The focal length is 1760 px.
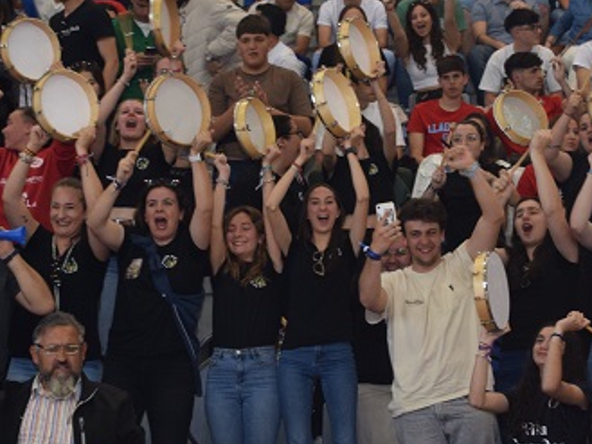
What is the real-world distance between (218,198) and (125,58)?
2612mm

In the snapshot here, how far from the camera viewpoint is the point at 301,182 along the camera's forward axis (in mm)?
10149

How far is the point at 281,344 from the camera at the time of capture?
9.15 metres

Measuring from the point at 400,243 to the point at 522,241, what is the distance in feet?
2.74

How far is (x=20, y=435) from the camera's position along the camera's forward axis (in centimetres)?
809

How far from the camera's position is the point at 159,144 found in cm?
1055

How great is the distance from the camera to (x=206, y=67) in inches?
492

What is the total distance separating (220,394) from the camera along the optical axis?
355 inches

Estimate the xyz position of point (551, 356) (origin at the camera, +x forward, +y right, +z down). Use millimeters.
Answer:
(8269, 1195, 630)

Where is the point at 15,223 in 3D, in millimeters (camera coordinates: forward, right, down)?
(9868, -1564, 9)

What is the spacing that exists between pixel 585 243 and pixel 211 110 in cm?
262

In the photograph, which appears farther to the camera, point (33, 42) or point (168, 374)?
point (33, 42)

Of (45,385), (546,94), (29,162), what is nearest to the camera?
(45,385)

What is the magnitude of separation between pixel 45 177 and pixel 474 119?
2.57m

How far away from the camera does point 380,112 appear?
36.3ft

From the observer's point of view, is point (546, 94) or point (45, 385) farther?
point (546, 94)

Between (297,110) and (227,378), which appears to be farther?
(297,110)

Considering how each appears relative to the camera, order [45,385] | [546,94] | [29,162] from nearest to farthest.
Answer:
1. [45,385]
2. [29,162]
3. [546,94]

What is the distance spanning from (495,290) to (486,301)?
8 cm

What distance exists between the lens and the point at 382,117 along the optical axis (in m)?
11.0

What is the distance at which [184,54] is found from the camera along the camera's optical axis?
1249 centimetres

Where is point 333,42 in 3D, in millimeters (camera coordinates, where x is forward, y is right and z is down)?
(13474, 289, -1378)

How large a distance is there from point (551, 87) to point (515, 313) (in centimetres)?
347
